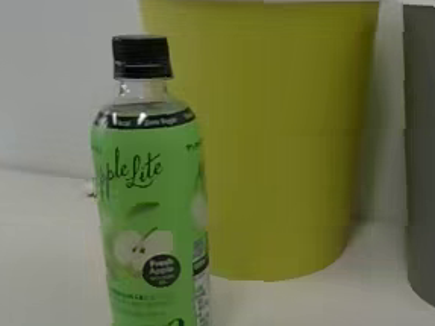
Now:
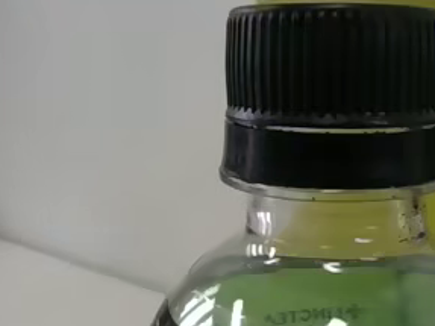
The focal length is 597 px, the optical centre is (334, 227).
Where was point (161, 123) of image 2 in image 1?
[64, 53]
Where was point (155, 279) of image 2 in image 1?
[74, 169]
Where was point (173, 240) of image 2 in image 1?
[84, 138]
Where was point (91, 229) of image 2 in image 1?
[17, 138]
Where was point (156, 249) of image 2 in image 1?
[72, 146]
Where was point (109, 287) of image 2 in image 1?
[40, 177]
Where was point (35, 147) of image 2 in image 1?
out of view
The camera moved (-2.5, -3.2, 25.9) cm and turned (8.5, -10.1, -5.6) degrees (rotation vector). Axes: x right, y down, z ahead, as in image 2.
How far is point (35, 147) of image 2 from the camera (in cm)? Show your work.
Match in image 1: out of view, so can't triangulate
Depth ≈ 59.2 cm
